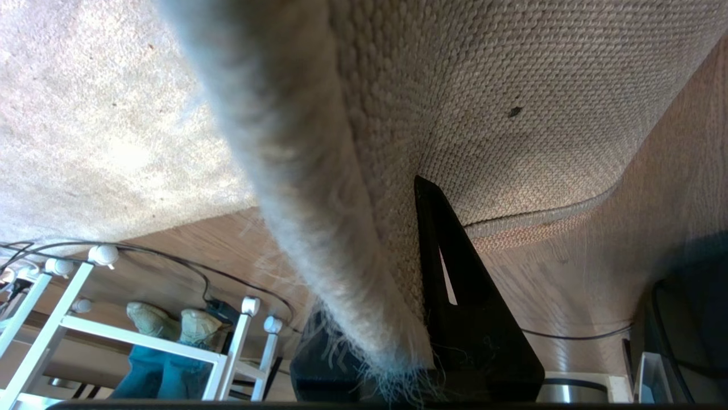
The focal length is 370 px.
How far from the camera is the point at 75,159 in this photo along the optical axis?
46.2 cm

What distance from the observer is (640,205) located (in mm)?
365

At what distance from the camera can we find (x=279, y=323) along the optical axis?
947 millimetres

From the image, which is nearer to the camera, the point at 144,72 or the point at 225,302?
the point at 144,72

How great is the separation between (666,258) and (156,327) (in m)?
1.247

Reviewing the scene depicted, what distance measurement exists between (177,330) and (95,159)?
2.897 feet

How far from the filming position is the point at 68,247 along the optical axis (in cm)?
74.5

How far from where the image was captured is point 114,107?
14.64 inches

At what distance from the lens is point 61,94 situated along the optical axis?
0.365 m

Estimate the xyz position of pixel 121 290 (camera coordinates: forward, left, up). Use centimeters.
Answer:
(101.2, 67.9, -22.3)

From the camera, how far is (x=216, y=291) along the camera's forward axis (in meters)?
0.876

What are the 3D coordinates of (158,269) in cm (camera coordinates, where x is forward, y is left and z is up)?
(81.6, 46.3, -13.3)

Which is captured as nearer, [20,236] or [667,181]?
[667,181]

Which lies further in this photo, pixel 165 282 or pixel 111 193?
pixel 165 282

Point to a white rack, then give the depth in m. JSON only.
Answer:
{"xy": [56, 324], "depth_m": 0.642}

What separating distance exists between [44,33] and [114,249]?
52.6cm

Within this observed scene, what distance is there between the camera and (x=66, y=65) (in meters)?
0.332

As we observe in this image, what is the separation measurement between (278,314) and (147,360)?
54.1 cm
